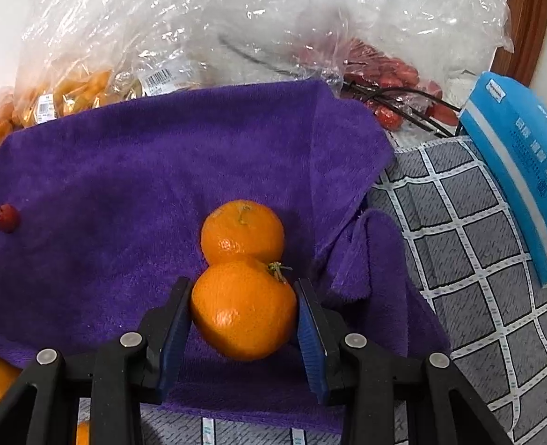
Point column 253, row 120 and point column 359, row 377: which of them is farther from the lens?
point column 253, row 120
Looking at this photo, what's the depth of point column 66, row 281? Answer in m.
0.147 m
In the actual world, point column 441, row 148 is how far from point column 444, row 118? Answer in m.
0.057 m
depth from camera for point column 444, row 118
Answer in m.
0.221 m
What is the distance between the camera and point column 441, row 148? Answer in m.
0.191 m
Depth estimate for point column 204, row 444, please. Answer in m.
0.104 m
